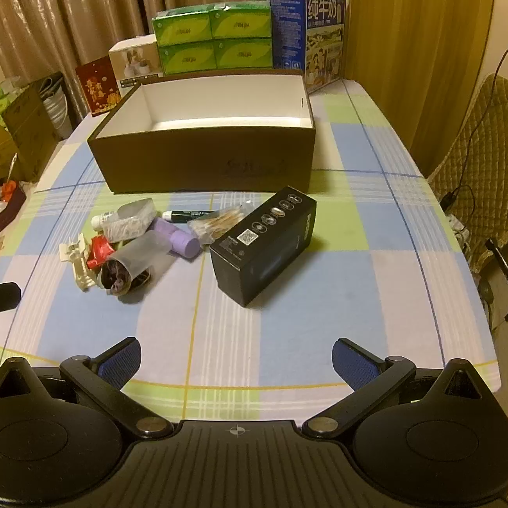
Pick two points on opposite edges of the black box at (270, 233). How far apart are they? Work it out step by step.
Real span ≈ 14.3 cm
Edge pixels: (218, 285), (309, 197)
Span in pixels = √((309 - 218)² + (285 - 197)²) = 127 px
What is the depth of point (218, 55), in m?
0.552
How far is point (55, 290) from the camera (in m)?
0.368
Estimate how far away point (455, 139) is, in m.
0.730
